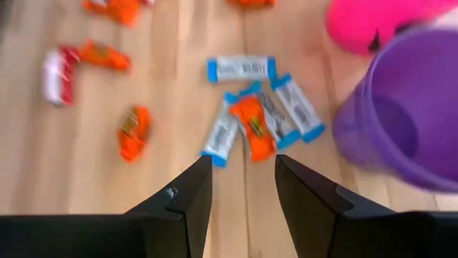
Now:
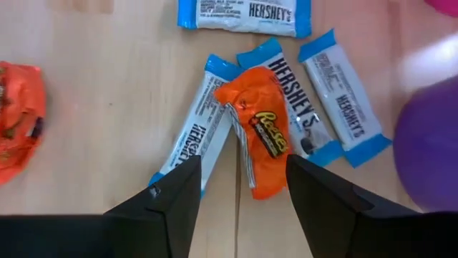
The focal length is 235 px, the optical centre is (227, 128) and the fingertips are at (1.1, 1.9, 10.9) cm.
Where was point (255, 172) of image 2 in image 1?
[251, 147]
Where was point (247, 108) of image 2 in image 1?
[245, 116]
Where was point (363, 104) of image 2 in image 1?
[309, 109]
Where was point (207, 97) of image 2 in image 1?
[224, 113]
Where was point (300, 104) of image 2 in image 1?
[274, 112]
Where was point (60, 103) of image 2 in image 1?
[156, 125]
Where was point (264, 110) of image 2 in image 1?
[253, 117]
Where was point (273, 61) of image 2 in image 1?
[257, 92]
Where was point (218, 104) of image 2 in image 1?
[230, 116]
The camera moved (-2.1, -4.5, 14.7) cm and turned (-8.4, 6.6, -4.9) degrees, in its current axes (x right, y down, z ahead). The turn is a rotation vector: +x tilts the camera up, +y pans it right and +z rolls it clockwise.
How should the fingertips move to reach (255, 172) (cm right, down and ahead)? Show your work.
In image 1: (251, 147)
Lens distortion: small
Without the rotation = (251, 147) rotated by (8.4, -6.6, 4.9) degrees = (224, 113)
Shift in y = 113 − 172 = -59 px
Pixels from centre = 113 − 128 = -15 px
Depth = (focal length × move down − pixels from centre × move ahead) / shift = (235 × (-4.5) − (-15) × 14.7) / (-59) = (-1057.5 − (-220.5)) / (-59) = -837 / (-59) = 14.2 cm
Right of the camera = (x − centre x) × depth / focal length = (255 − 227) × 14.2 / 235 = 1.7 cm
Down from the camera = (y − centre y) × depth / focal length = (172 − 128) × 14.2 / 235 = 2.7 cm
Offset = (right, down, depth) − fingertips = (1.7, 2.7, 14.2) − (1.1, 1.9, 10.9) = (0.6, 0.8, 3.3) cm
Between the fingers? no
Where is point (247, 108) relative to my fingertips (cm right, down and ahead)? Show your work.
In image 1: (245, 116)
Lens distortion: small
Without the rotation = (245, 116) rotated by (8.4, -6.6, 4.9) degrees = (220, 81)
Shift in x = 220 − 247 = -27 px
Pixels from centre = 220 − 227 = -7 px
Depth = (focal length × move right − pixels from centre × move ahead) / shift = (235 × (-2.1) − (-7) × 14.7) / (-27) = (-493.5 − (-102.9)) / (-27) = -390.6 / (-27) = 14.5 cm
Right of the camera = (x − centre x) × depth / focal length = (247 − 227) × 14.5 / 235 = 1.2 cm
Down from the camera = (y − centre y) × depth / focal length = (108 − 128) × 14.5 / 235 = -1.2 cm
Offset = (right, down, depth) − fingertips = (1.2, -1.2, 14.5) − (1.1, 1.9, 10.9) = (0.1, -3.1, 3.6) cm
Between the fingers? no
